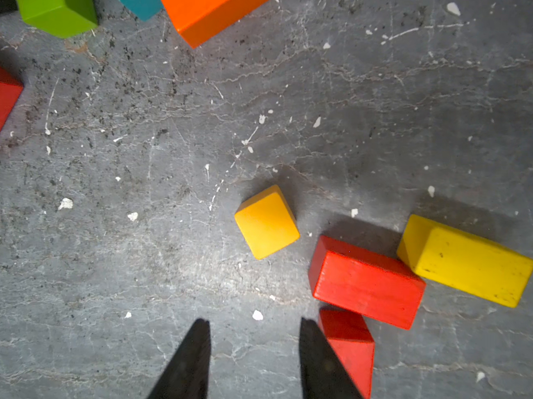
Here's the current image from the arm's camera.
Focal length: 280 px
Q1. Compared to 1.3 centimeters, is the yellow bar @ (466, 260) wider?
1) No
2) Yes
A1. 2

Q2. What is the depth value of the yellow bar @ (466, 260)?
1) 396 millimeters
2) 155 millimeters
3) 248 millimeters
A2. 2

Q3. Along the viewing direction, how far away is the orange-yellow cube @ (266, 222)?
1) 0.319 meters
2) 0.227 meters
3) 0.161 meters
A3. 3

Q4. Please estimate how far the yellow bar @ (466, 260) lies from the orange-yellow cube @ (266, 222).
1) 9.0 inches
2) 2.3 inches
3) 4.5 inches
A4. 3

